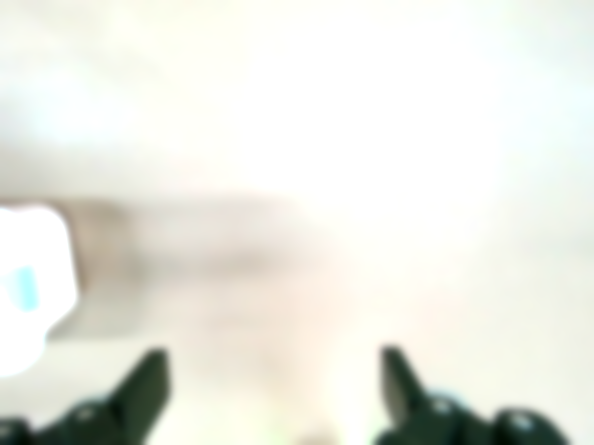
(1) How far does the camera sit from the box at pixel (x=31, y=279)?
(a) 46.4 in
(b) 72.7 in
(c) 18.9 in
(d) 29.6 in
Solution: (c) 18.9 in
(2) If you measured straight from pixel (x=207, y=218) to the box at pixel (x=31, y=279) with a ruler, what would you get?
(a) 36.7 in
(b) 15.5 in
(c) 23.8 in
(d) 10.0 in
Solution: (d) 10.0 in
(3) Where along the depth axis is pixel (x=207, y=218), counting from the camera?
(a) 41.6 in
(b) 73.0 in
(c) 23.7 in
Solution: (c) 23.7 in
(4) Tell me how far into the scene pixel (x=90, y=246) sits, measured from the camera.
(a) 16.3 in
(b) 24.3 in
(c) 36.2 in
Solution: (b) 24.3 in
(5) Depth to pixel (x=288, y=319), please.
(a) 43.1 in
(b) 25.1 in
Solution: (b) 25.1 in
